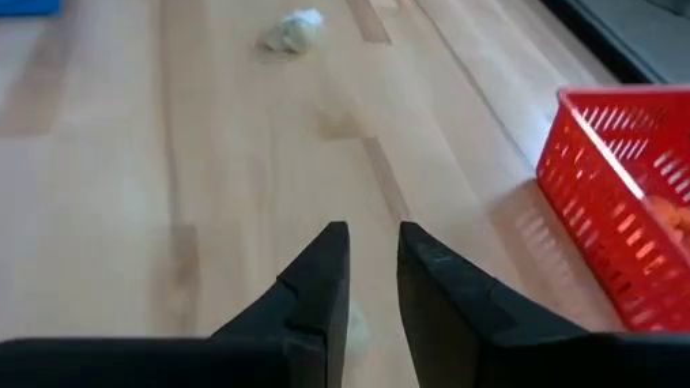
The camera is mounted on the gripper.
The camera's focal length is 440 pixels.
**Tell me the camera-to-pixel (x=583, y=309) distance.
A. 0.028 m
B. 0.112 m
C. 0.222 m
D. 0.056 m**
C

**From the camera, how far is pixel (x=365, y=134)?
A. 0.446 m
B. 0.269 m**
B

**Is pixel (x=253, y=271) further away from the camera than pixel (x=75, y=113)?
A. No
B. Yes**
A

